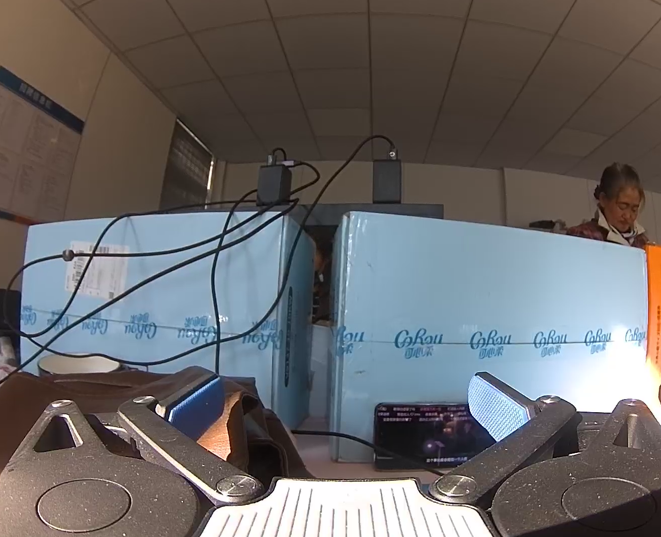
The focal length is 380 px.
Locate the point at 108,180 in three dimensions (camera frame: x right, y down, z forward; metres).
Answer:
(-1.554, -0.627, 2.254)

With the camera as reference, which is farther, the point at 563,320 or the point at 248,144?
the point at 248,144

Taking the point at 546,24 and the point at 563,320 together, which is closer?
the point at 563,320

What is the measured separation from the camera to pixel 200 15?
1816 millimetres

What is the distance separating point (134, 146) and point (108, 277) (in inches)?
102.80

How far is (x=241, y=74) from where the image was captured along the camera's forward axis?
2505 millimetres

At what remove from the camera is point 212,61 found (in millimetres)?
2319

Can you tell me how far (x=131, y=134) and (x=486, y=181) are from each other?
3552mm

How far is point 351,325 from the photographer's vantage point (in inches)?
14.82

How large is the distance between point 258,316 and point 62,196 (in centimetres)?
214.8

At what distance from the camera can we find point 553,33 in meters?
1.69

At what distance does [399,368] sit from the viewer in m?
0.37

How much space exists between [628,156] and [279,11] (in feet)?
11.72

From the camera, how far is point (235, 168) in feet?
13.89

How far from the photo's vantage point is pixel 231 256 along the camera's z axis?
40.4 centimetres

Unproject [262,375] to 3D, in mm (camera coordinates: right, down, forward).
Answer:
(-73, 112, 383)

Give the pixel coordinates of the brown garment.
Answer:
(94, 391)

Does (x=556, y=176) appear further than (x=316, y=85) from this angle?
Yes
